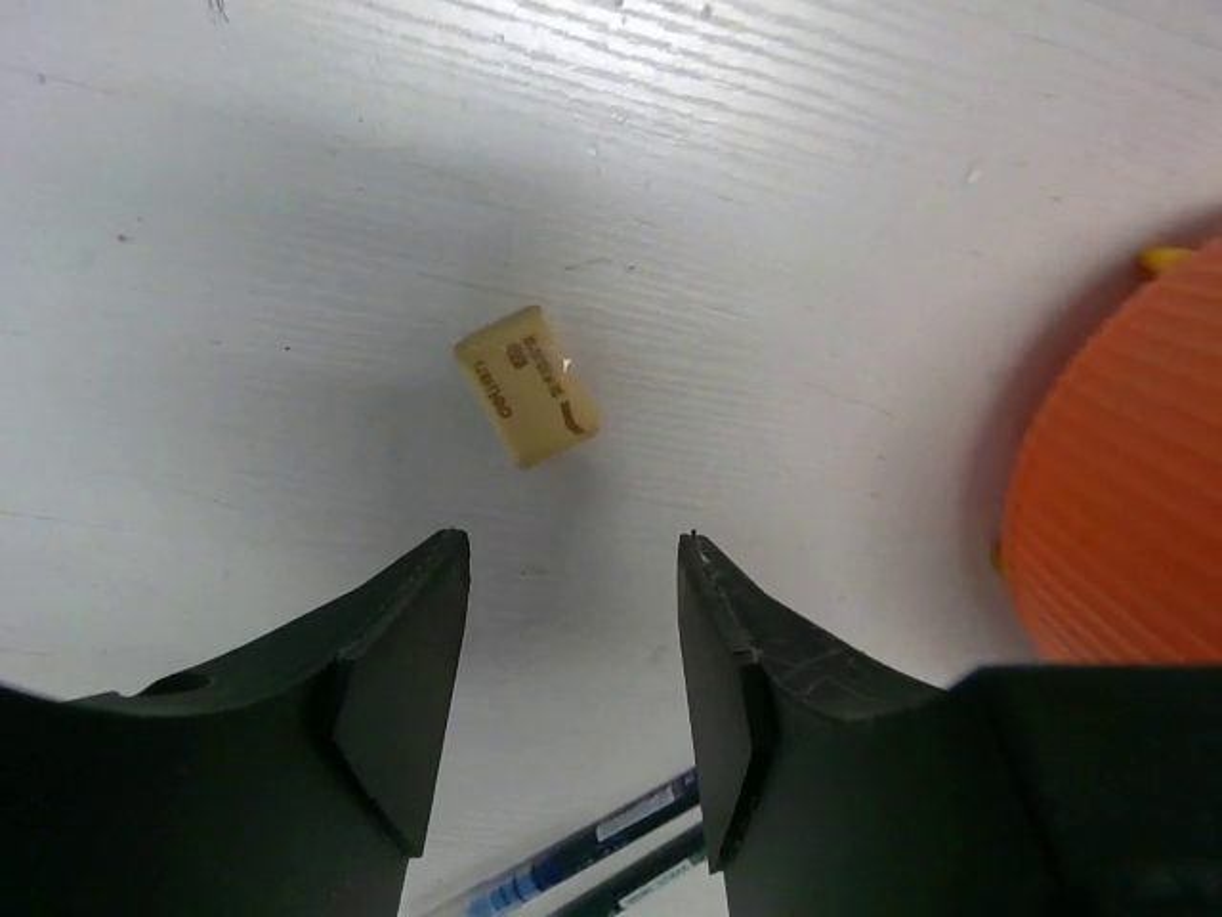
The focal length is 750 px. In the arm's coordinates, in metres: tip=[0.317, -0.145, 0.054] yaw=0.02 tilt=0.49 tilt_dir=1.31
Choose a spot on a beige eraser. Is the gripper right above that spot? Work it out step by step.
Beige eraser: pixel (541, 409)
Spot straight below the gripper: (550, 457)
Offset right in the image ~ -0.003 m
Offset up in the image ~ 0.017 m
Image right, in the arm's axes = (cos(yaw), sin(yaw)) = (cos(0.02), sin(0.02)) = (1.000, 0.020)
Image up, in the arm's axes = (-sin(yaw), cos(yaw)) = (-0.020, 1.000)
Move = offset right * image right + offset up * image up = -0.003 * (1.000, 0.020) + 0.017 * (-0.020, 1.000) = (-0.003, 0.017) m
New position = tip + move = (0.317, -0.145) + (-0.003, 0.017) = (0.314, -0.128) m
Length of the move = sqrt((-0.003)**2 + 0.017**2) = 0.017 m
Lined up (within 0.02 m)? 0.017 < 0.02, so yes
